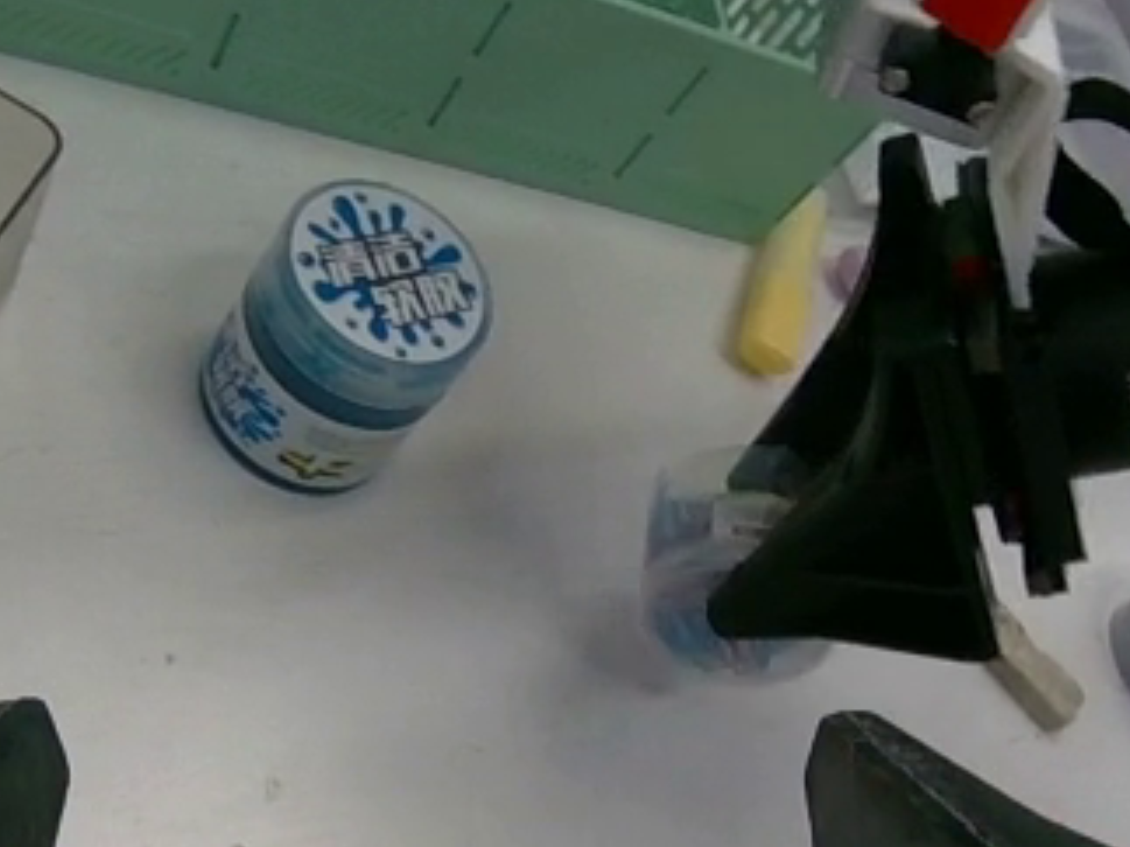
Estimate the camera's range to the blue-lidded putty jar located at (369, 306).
~37.0 centimeters
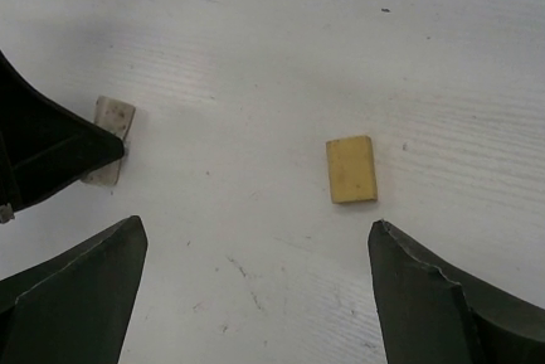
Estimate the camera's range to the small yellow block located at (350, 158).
~24.9 centimeters
